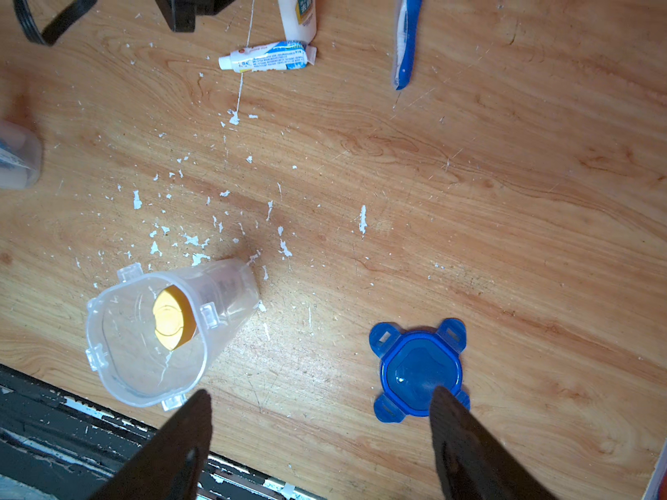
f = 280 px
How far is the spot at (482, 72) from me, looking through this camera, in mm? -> Around 294 millimeters
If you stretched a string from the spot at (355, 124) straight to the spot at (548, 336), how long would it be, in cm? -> Around 29.5 centimeters
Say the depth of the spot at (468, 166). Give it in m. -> Around 0.300 meters
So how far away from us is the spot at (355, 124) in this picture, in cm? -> Around 29.9 centimeters
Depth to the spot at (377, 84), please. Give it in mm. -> Around 296 millimeters
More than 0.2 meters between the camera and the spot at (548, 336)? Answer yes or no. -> Yes
